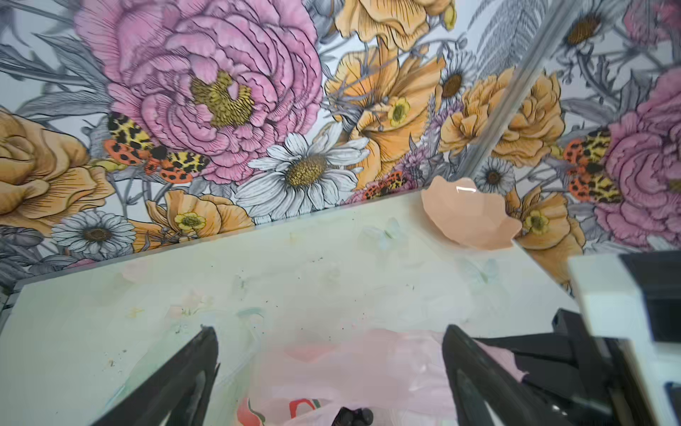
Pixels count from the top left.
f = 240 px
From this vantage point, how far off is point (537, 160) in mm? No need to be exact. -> ~632 millimetres
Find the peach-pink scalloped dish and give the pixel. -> (468, 217)
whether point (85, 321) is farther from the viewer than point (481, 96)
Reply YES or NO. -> NO
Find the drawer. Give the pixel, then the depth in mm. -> not visible
